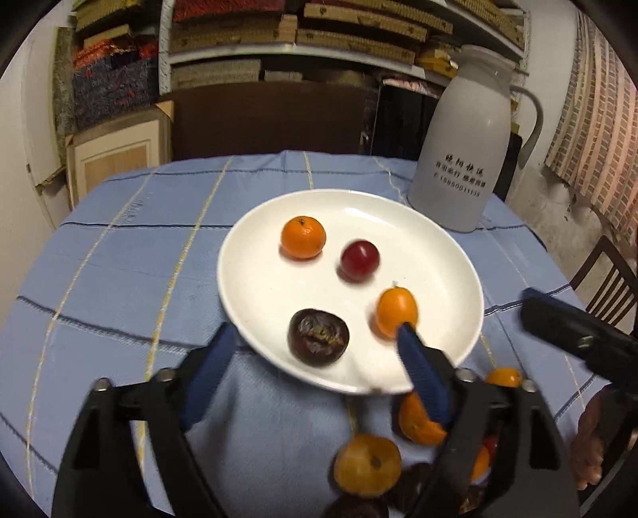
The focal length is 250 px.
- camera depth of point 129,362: 150 millimetres
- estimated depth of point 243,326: 156 millimetres
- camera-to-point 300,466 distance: 119 millimetres
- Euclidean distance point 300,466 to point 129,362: 158 millimetres
